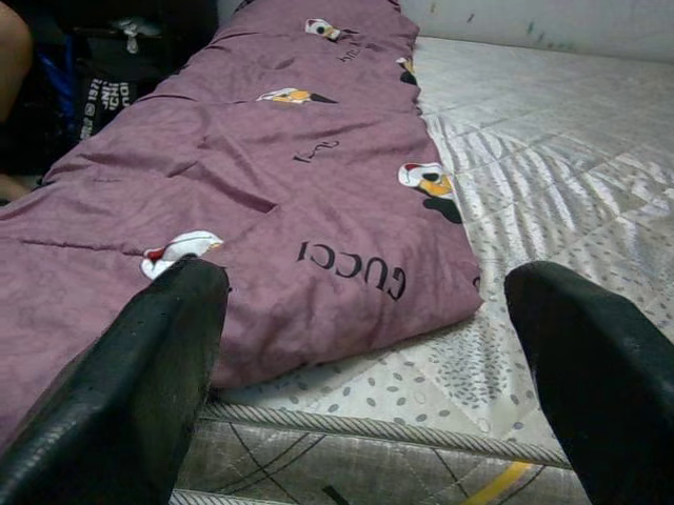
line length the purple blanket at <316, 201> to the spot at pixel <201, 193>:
160 mm
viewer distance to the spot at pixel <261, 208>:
474 mm
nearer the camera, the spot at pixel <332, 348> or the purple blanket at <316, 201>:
the spot at pixel <332, 348>
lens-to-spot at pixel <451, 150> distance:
687 mm
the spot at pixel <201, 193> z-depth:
482 mm
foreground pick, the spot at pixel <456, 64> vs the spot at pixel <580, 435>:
the spot at pixel <580, 435>
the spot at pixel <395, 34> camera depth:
1126 mm
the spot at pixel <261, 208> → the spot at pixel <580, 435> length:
425 mm
